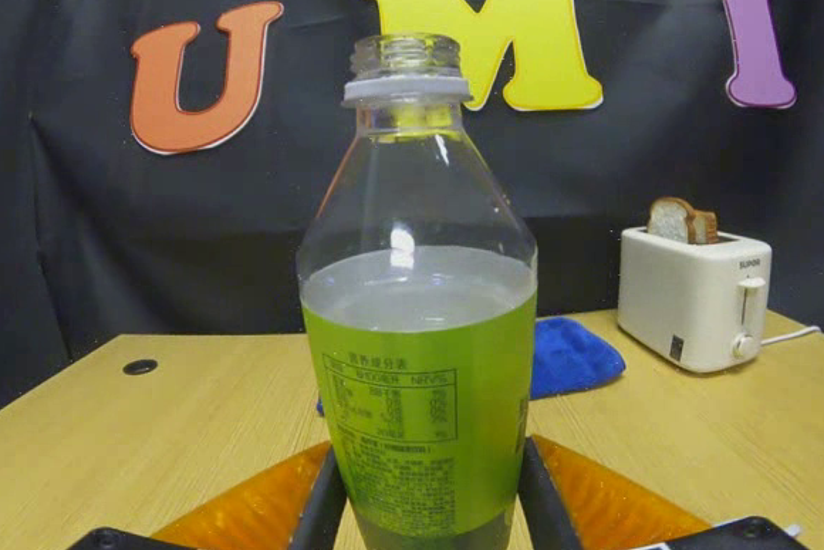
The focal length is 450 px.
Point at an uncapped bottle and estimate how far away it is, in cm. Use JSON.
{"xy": [419, 337], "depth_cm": 8.8}
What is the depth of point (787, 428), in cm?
28.6
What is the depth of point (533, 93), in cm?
58.7
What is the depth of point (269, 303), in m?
0.649
